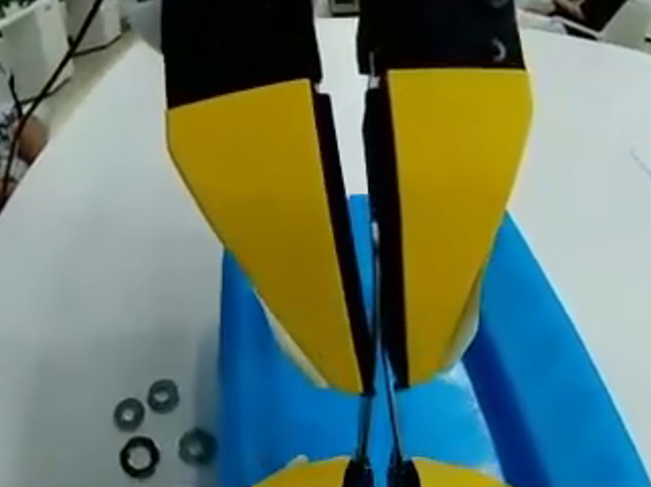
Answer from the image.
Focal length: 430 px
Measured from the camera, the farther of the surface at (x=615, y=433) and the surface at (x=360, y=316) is the surface at (x=615, y=433).
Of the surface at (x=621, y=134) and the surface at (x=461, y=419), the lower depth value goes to the surface at (x=461, y=419).
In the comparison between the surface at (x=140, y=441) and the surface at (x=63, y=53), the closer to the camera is the surface at (x=140, y=441).
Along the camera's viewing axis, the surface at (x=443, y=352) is 61 mm out.
